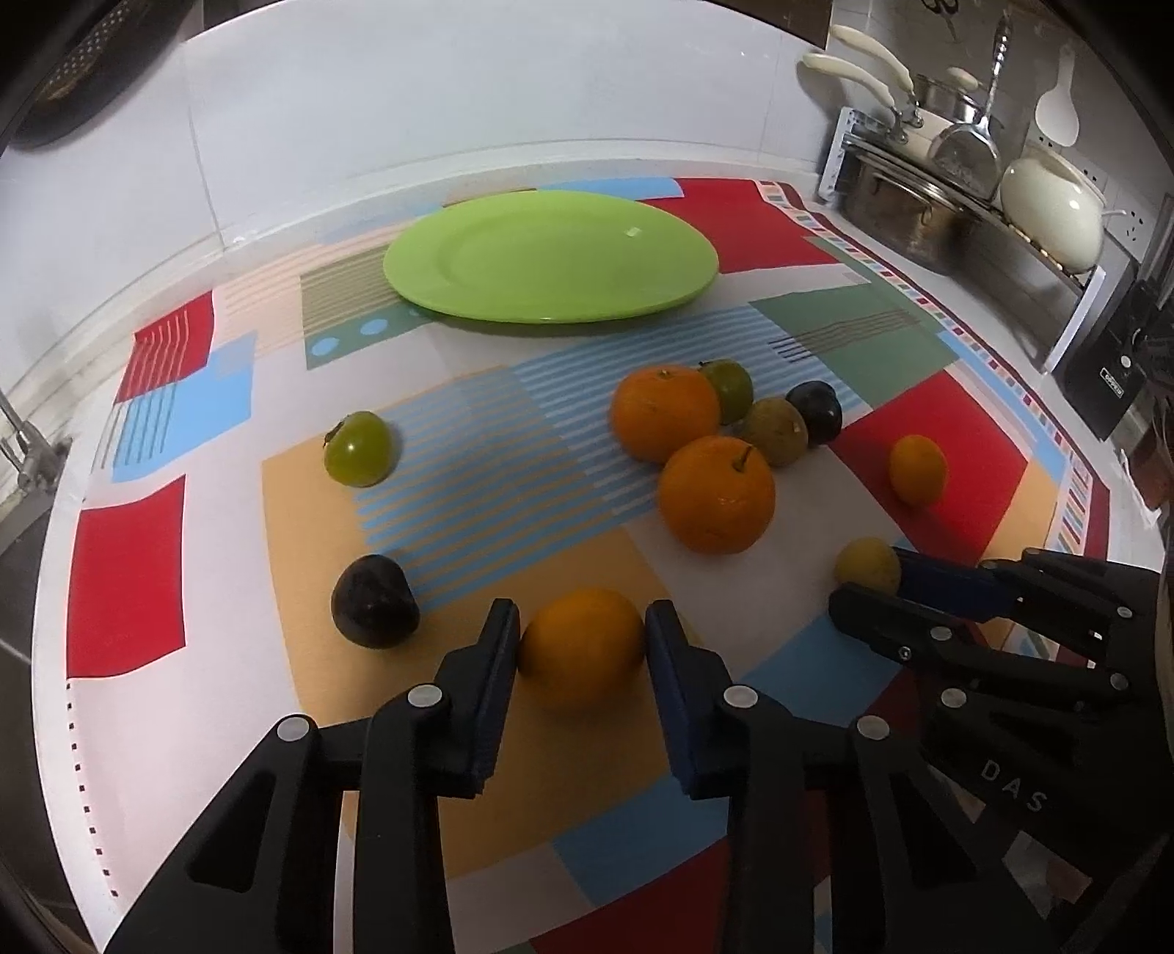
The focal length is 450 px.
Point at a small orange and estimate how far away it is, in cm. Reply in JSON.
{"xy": [715, 494], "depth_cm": 13.0}
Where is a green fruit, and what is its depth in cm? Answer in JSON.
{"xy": [360, 448], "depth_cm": 14.8}
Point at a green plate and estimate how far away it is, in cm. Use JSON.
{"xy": [552, 256], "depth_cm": 26.8}
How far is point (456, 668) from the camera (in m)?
0.090
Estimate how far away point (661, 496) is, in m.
0.144
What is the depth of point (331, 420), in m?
0.181
